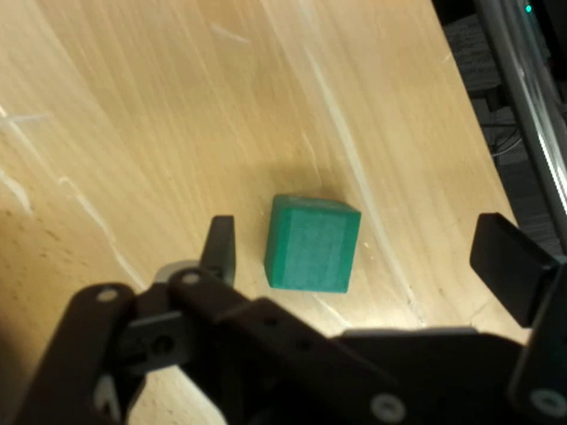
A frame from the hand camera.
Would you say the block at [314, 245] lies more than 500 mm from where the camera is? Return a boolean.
False
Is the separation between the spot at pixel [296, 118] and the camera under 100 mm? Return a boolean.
False
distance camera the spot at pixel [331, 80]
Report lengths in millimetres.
Close to 211 mm.
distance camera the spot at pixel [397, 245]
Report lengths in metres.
I'd estimate 0.234 m.
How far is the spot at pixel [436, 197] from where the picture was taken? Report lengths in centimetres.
Approximately 23.2 cm.
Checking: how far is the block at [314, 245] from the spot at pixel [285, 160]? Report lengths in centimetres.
Just about 4.6 cm.
